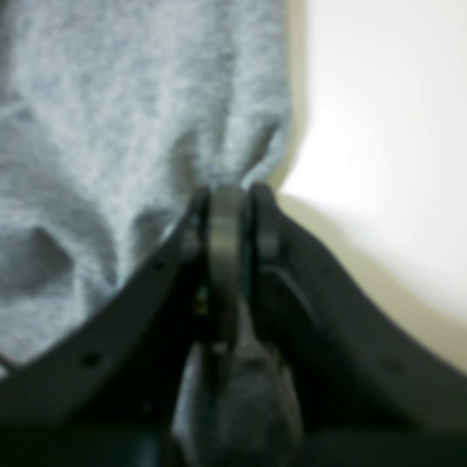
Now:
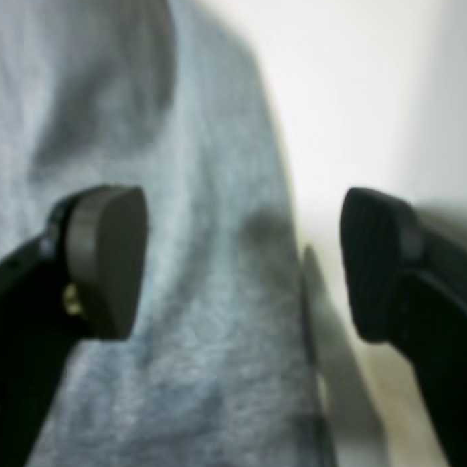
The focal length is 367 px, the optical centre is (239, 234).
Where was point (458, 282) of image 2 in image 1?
on the gripper
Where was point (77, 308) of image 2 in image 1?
on the gripper
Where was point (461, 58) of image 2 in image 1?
out of view
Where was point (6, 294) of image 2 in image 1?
on the gripper
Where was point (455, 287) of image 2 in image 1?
on the gripper
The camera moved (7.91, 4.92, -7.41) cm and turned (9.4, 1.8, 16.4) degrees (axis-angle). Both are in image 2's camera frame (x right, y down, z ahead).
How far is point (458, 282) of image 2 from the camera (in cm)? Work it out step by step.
Same point in image 1: it moves with the camera, so can't triangulate
Depth by eye: about 6.7 cm
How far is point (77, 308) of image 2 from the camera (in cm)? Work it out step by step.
Same point in image 1: it moves with the camera, so can't triangulate
Depth by eye: about 8.2 cm
